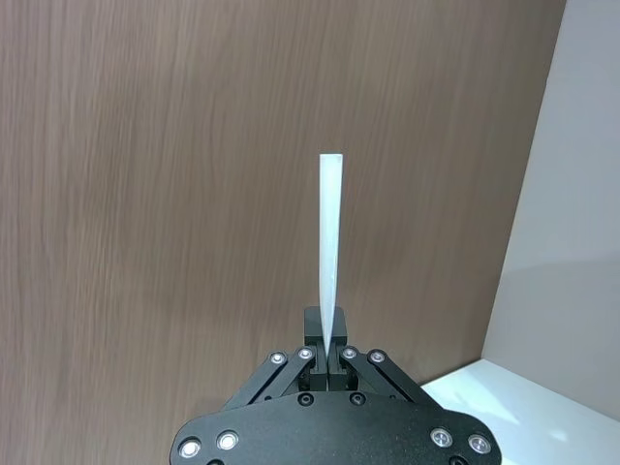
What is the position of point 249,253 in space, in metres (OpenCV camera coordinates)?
(-0.056, 0.015, 0.349)

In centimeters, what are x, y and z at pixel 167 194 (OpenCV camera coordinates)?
(-10.9, -3.3, 28.9)

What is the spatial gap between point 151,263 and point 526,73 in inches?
26.44

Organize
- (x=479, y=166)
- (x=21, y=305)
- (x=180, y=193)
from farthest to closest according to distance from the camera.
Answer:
(x=479, y=166)
(x=180, y=193)
(x=21, y=305)

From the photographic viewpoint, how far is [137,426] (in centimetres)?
32.1

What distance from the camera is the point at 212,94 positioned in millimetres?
296

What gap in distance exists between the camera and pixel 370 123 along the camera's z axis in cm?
41.9

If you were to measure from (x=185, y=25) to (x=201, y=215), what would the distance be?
0.140 m

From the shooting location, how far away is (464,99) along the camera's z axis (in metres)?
0.536

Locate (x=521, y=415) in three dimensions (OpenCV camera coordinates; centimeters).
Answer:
(34.3, 28.9, 61.4)

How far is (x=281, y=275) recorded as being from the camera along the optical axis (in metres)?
0.379

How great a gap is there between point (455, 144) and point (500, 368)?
49.3cm

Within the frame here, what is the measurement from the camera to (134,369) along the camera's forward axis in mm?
306

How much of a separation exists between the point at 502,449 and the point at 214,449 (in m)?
0.573

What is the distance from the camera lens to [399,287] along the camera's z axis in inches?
20.45

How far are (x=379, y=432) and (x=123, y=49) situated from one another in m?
0.273

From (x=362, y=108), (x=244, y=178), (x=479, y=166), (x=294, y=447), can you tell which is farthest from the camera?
(x=479, y=166)

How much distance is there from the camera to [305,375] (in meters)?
0.128

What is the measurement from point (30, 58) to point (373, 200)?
0.334 meters

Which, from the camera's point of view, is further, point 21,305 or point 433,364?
point 433,364

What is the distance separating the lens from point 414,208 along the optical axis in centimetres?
50.8

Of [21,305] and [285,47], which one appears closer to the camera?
[21,305]
